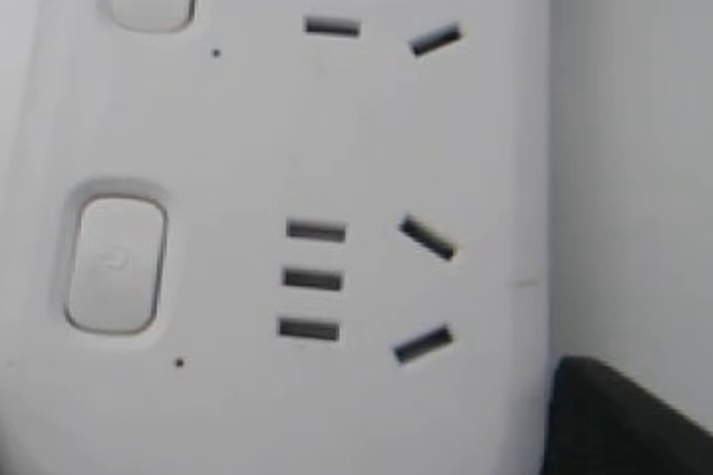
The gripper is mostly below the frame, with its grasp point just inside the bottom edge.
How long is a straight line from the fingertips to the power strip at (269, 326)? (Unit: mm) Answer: roughly 24 mm
